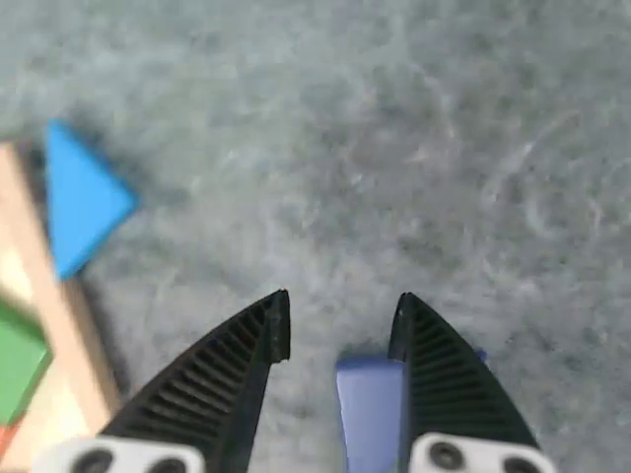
The blue triangle at [78, 196] closer than 3 inches to the lens? True or false?
=> False
Determine whether the point at [271, 105] is positioned at a distance of less than 3 inches from the camera. True or false?
=> False
Please report the distance between the lens and the point at [131, 37].
=> 5.2 inches
Can you tell how far the point at [599, 296] is from the camera?
=> 5.5 inches
camera to the point at [98, 446] distance pls
=> 2.8 inches
How far from the camera would you say the point at [419, 189] is?
=> 5.4 inches
Estimate the camera's range to the point at [505, 372].
=> 5.8 inches
